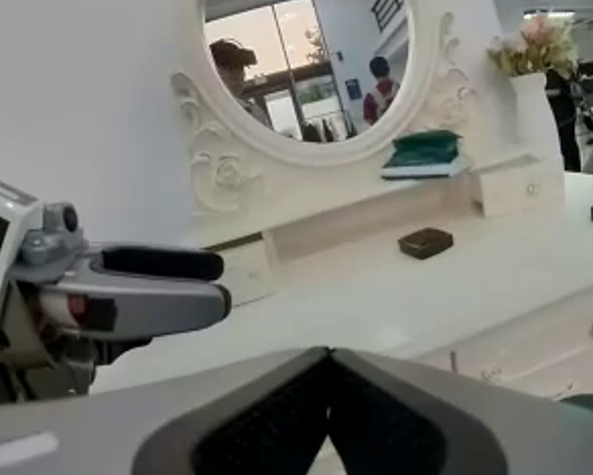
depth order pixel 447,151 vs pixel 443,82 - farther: pixel 443,82
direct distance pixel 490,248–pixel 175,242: 23.2 inches
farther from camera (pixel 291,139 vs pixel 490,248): pixel 291,139
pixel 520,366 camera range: 11.8 inches
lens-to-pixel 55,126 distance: 21.9 inches
